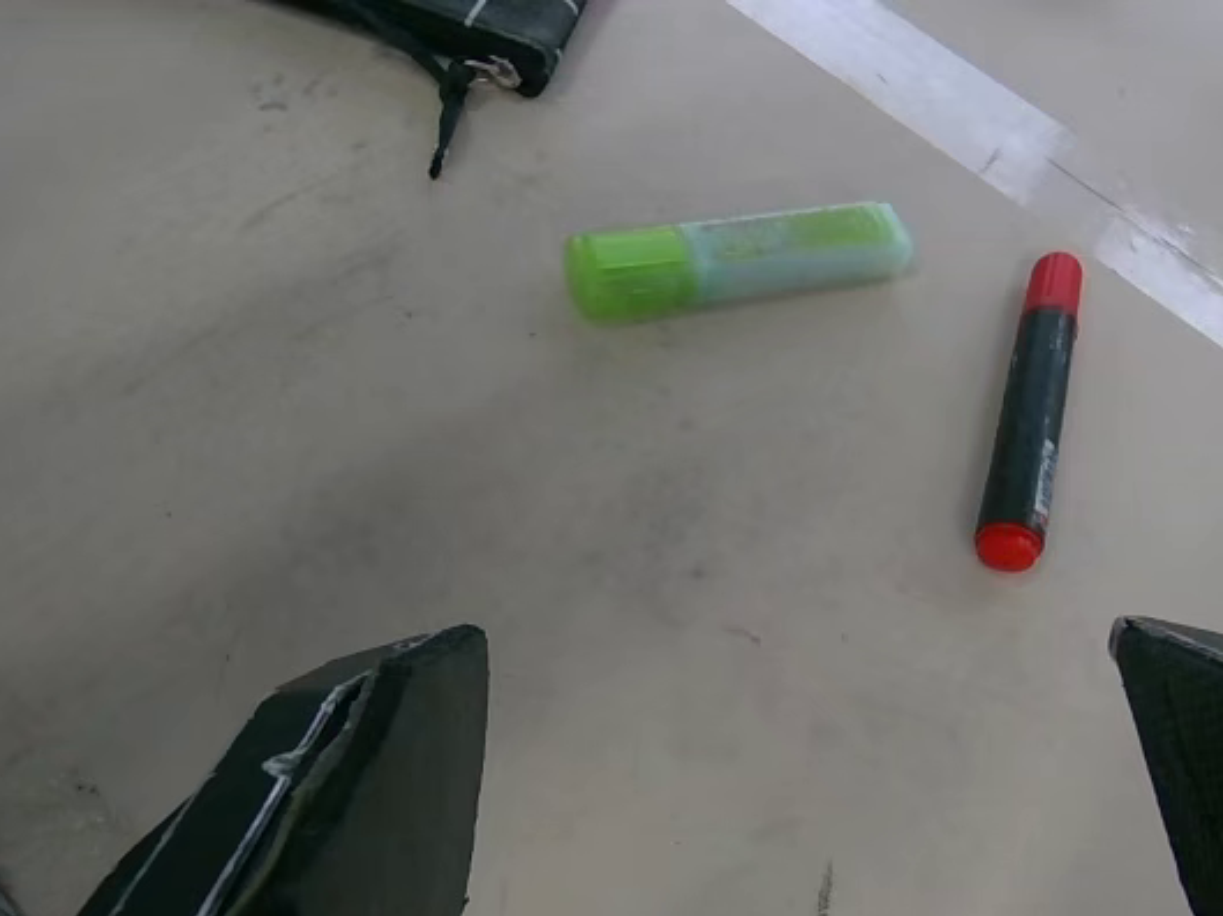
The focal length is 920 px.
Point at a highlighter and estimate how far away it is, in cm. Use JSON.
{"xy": [736, 257], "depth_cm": 23.5}
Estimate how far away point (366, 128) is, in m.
0.240
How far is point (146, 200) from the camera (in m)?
0.218
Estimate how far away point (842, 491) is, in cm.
22.1
